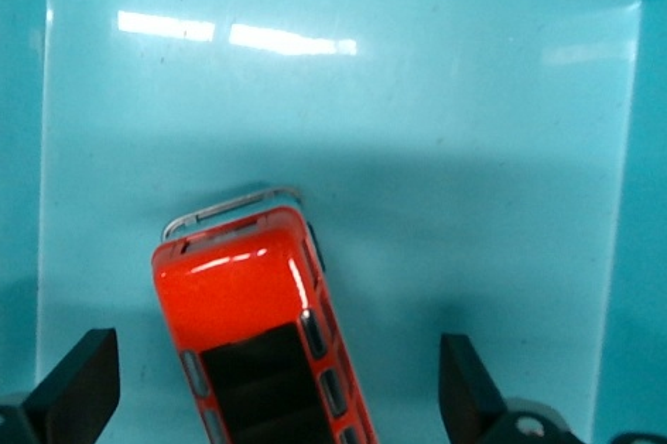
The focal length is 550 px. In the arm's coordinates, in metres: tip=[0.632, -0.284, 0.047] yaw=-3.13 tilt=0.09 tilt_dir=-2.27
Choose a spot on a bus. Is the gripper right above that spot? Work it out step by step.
Bus: pixel (253, 303)
Spot straight below the gripper: (284, 347)
Offset right in the image: about -0.008 m
Offset up in the image: about 0.018 m
Image right, in the arm's axes = (cos(yaw), sin(yaw)) = (cos(-3.13), sin(-3.13)) = (-1.000, -0.012)
Image up, in the arm's axes = (-sin(yaw), cos(yaw)) = (0.012, -1.000)
Move = offset right * image right + offset up * image up = -0.008 * (-1.000, -0.012) + 0.018 * (0.012, -1.000) = (0.008, -0.018) m
New position = tip + move = (0.632, -0.284) + (0.008, -0.018) = (0.640, -0.302) m
Length of the move = sqrt(0.008^2 + (-0.018)^2) = 0.01970 m
Lined up (within 0.02 m)? 0.01970 < 0.02, so yes
